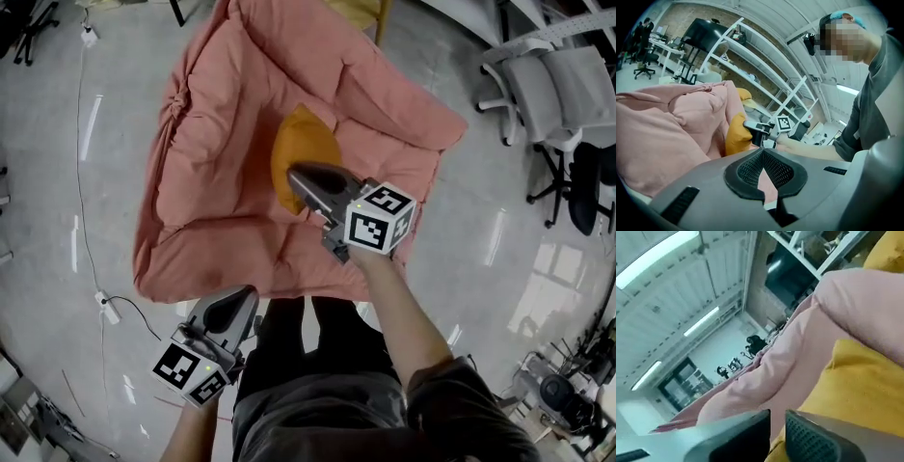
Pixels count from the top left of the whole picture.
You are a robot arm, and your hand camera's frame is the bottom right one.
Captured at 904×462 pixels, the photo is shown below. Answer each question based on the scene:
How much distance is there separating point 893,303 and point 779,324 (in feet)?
14.167

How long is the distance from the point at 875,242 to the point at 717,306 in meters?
3.924

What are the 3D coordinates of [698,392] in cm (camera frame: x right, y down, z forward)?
(-206.1, 151.2, 438.2)

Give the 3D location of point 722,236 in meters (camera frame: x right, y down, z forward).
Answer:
(-0.784, -2.152, 2.324)

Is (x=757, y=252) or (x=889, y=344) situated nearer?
(x=889, y=344)

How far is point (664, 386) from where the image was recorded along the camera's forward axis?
4324mm

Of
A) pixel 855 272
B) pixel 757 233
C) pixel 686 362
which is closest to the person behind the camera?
pixel 855 272

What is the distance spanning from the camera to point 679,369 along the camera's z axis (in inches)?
178.13

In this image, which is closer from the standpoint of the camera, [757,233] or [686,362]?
[757,233]

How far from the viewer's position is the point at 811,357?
234mm

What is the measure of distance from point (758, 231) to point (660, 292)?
223.8 cm

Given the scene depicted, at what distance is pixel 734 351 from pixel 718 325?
108.9 centimetres

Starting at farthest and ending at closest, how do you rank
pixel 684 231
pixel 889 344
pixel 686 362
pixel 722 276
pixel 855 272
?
pixel 686 362
pixel 722 276
pixel 684 231
pixel 855 272
pixel 889 344

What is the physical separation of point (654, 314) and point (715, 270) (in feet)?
5.612

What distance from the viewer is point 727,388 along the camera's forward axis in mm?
252

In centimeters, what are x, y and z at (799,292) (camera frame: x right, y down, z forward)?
(63.2, -87.7, 211.5)

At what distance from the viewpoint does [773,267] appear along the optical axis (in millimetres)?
2123

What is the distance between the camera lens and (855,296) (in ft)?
0.811

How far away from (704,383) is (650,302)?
295.9 cm

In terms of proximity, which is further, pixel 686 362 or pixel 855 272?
pixel 686 362

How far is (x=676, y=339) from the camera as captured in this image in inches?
153.96

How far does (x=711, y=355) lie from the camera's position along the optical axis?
4.744 m

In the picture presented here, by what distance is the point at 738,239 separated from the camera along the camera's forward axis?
2.407 m
